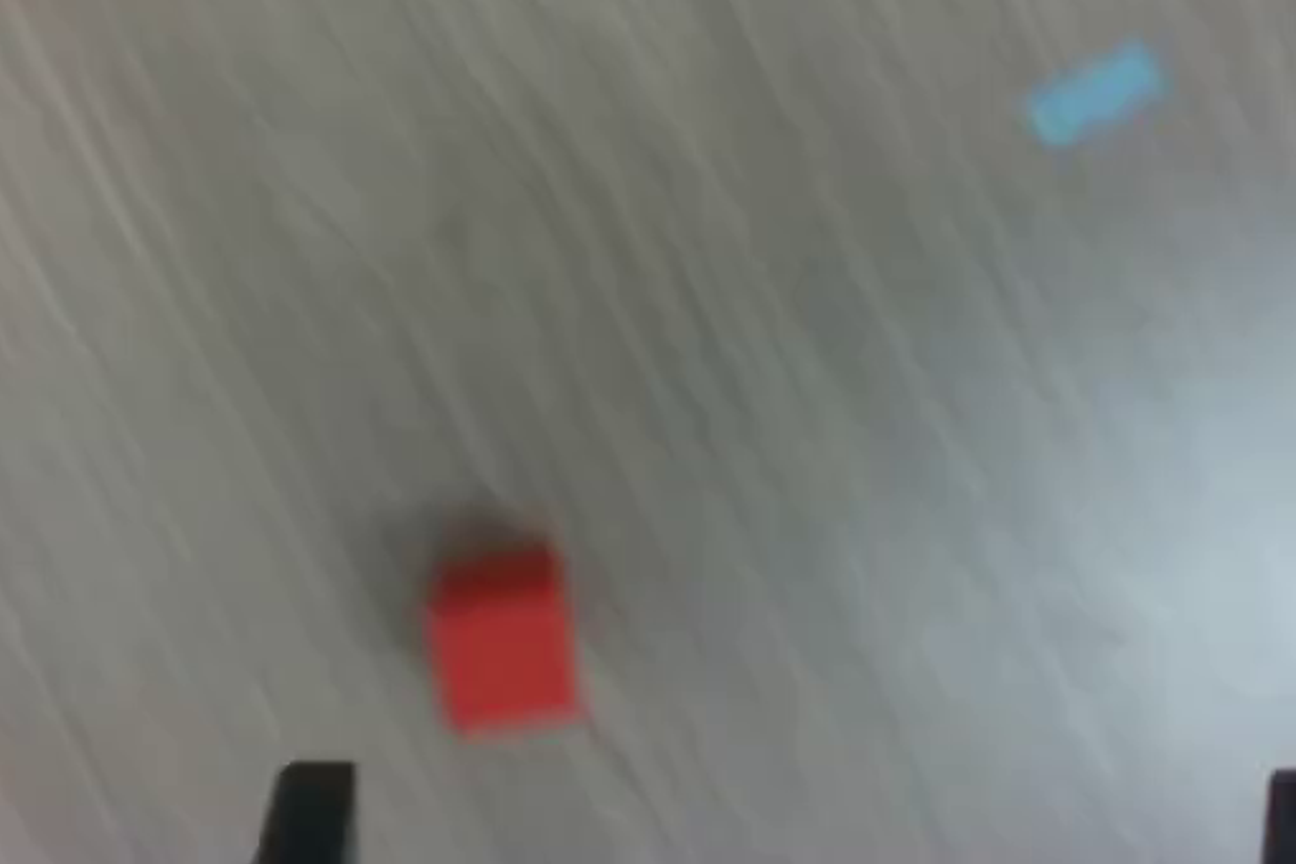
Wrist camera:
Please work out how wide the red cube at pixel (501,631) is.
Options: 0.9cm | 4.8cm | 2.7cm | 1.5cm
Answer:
2.7cm
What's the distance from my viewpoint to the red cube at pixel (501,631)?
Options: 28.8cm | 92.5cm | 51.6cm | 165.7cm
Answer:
28.8cm
